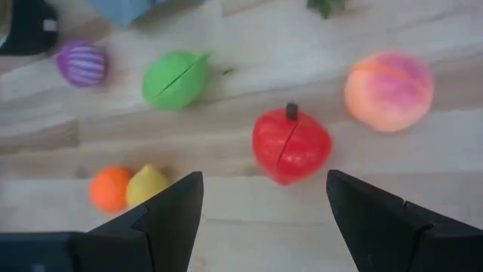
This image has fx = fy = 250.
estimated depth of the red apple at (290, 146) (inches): 6.7
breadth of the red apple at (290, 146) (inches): 2.3
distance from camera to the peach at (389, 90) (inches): 5.9
